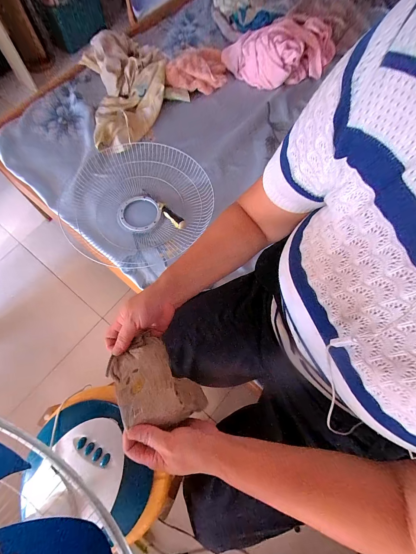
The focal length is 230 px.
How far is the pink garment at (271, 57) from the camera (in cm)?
83.7
